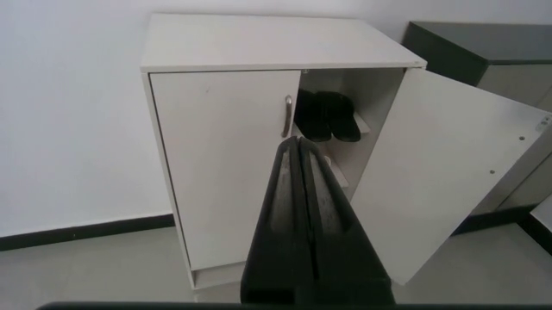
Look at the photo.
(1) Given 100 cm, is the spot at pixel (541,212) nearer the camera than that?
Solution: no
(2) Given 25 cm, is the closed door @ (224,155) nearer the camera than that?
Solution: no
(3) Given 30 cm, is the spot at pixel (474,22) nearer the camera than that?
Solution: no
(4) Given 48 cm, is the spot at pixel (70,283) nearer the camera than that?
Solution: no
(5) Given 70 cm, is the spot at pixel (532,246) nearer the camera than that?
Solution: no
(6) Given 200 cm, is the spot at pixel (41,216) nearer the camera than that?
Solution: yes
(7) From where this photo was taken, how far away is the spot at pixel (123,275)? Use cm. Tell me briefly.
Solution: 96.4 cm from the camera.
